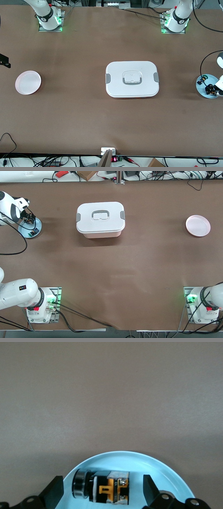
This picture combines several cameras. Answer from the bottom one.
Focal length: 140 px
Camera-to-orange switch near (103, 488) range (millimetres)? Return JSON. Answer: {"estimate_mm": 145}
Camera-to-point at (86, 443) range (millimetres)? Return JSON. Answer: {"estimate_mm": 191}
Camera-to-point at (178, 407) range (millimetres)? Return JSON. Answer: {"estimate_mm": 181}
